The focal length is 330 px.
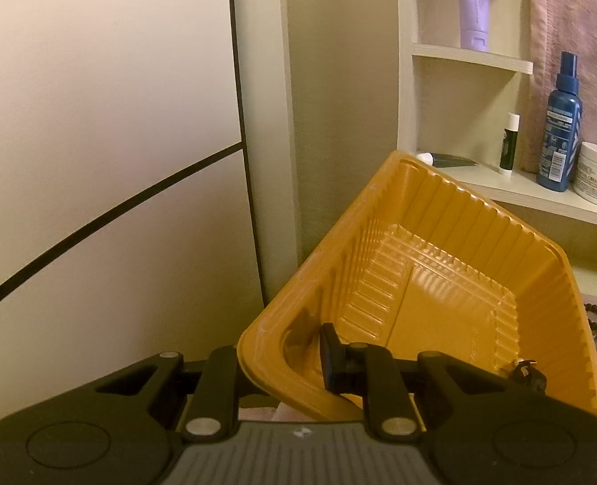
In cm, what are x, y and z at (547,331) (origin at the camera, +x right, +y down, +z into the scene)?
(21.0, 7.2, 21.5)

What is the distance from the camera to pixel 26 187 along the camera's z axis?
180 mm

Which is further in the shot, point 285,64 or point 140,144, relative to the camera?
point 285,64

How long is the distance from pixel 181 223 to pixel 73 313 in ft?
0.506

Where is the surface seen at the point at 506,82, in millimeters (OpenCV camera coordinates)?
(238, -188, 296)

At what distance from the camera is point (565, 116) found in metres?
0.236

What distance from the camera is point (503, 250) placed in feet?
0.925

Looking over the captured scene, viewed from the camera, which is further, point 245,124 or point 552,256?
point 245,124

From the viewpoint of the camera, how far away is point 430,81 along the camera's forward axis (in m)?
0.335

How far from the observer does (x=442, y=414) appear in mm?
65

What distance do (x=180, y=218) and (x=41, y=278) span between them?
0.169 m

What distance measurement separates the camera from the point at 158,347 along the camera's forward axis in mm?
340

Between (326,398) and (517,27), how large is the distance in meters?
0.411

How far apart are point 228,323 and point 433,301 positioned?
1.024ft

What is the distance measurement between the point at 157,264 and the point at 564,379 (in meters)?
0.381

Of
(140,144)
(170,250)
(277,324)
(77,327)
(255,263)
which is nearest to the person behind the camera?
(277,324)

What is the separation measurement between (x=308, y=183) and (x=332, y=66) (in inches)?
6.64

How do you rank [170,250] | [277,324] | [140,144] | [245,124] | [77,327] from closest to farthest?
[277,324], [77,327], [140,144], [170,250], [245,124]

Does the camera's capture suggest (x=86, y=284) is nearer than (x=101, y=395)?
No

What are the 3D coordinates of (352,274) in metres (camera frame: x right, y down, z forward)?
(0.033, 0.019, 0.199)

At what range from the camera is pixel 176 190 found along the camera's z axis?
33.0 cm

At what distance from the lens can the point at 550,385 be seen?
0.179 meters

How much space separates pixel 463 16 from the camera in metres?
0.240
